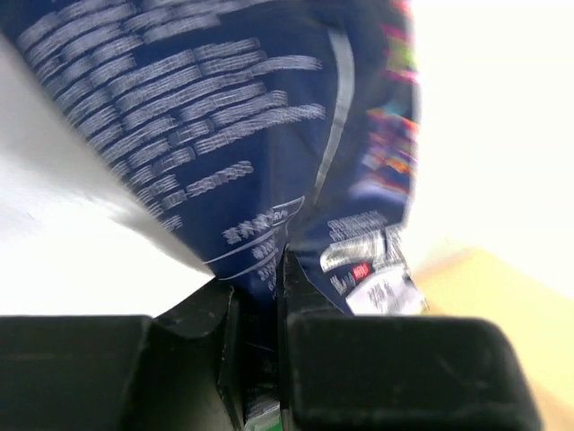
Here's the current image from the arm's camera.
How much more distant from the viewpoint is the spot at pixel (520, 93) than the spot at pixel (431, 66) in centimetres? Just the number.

6.0

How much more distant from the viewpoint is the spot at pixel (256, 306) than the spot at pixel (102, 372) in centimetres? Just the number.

7.7

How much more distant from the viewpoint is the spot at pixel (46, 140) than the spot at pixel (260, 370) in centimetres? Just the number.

4.3

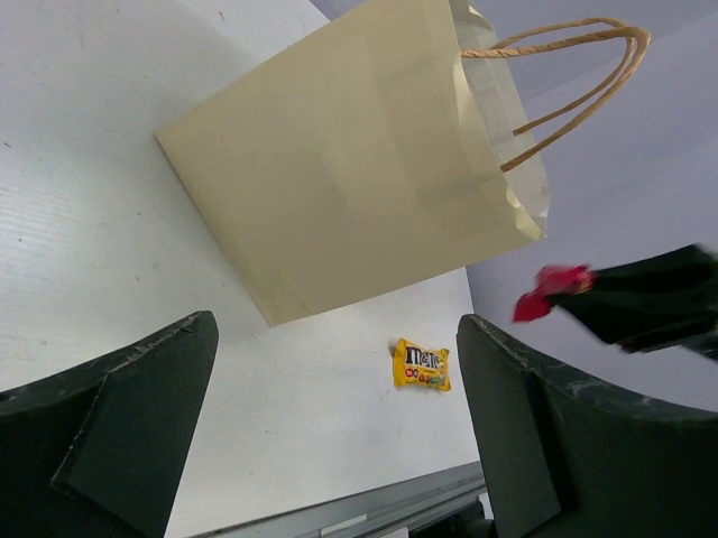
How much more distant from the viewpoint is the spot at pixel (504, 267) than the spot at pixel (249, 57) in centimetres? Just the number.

37.6

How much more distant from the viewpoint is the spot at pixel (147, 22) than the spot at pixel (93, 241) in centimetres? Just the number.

9.5

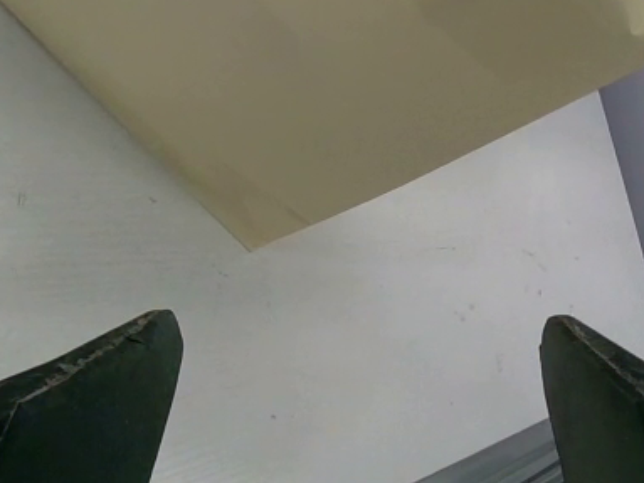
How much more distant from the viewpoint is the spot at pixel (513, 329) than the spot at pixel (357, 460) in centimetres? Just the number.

13.1

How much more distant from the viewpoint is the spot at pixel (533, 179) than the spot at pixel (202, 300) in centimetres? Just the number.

24.6

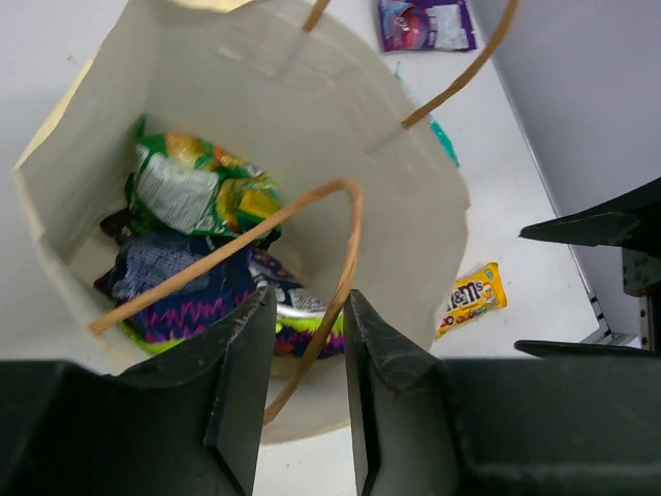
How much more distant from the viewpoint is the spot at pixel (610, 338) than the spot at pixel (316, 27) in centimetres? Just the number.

45.0

